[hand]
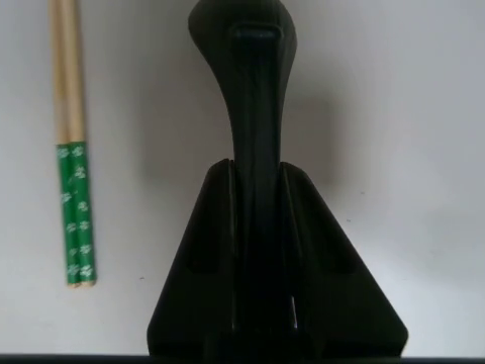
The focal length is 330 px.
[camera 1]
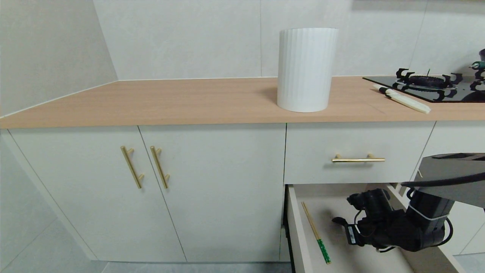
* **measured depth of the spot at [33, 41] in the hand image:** 17.2 centimeters
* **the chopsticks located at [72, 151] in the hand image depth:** 17.8 centimeters
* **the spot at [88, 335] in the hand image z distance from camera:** 19.3 centimeters
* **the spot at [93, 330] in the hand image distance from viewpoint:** 19.3 centimeters
